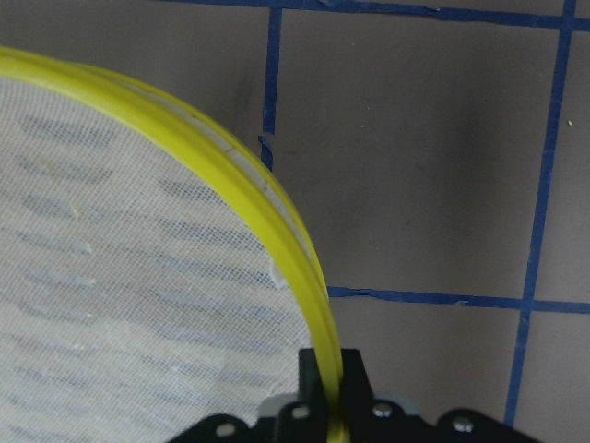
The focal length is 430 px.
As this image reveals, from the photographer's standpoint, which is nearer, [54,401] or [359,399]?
[359,399]

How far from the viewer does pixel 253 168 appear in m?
0.127

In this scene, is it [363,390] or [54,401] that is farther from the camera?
[54,401]

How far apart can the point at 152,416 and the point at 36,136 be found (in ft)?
0.433

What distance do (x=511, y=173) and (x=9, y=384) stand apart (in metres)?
0.373

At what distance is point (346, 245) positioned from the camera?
0.371 metres

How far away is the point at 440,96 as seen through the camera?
0.352 meters

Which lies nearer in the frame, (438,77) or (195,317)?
(195,317)

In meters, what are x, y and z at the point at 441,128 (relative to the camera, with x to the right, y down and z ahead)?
(0.117, -0.075, 0.356)

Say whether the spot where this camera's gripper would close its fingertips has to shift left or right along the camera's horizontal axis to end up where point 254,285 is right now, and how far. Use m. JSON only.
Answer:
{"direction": "left", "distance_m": 0.029}

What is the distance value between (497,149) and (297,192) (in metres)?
0.173

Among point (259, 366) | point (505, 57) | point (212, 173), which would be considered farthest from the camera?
point (505, 57)

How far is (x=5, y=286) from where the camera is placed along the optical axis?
0.182 metres

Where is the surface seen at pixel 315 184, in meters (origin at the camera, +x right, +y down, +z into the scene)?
(0.013, -0.029, 0.363)

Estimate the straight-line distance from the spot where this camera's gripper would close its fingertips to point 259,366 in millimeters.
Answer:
35

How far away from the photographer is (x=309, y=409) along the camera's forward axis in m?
0.114

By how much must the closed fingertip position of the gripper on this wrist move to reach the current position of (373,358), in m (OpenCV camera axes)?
(0.056, 0.067, 0.228)

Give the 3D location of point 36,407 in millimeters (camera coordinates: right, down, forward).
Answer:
(-123, 88, 198)

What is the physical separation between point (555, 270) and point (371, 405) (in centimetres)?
33.1

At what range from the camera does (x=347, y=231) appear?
0.370 metres

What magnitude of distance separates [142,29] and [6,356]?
0.869ft

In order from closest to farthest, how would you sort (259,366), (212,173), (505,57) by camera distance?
(212,173) < (259,366) < (505,57)

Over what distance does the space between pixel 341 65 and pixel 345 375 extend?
0.904ft

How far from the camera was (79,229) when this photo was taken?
171mm

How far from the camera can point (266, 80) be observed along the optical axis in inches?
13.81

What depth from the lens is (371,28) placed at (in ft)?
1.130

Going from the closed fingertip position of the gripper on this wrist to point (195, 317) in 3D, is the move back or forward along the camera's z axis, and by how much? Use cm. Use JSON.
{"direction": "forward", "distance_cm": 2.2}
